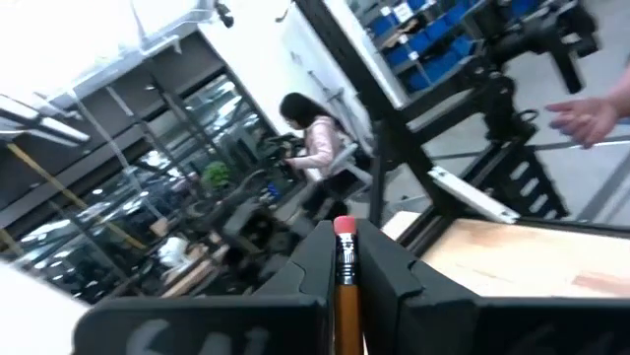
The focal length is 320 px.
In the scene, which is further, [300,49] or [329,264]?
[300,49]

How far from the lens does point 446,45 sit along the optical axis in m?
4.539

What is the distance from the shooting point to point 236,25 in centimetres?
440.2

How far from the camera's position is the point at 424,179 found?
57.6cm

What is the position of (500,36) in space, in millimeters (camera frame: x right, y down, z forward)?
(360, -281, 619)

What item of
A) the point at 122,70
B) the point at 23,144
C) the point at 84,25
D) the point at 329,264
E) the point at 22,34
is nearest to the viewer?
the point at 329,264

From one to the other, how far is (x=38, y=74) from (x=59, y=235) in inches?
69.58

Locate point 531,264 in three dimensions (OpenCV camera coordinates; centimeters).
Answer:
(27.5, 10.8, 40.5)

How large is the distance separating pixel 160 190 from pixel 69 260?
51.26 inches

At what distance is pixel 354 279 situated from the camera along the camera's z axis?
0.282 feet

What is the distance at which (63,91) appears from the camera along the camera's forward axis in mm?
3522

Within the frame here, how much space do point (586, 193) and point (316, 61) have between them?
348.0cm

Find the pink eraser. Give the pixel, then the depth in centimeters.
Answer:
(344, 226), 9.8 centimeters

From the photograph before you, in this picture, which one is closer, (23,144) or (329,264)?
(329,264)

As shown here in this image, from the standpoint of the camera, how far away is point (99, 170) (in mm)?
3728

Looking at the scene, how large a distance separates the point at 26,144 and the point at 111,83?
123.4 cm

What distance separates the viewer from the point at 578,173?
67.78 inches

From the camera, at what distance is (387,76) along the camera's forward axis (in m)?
4.399
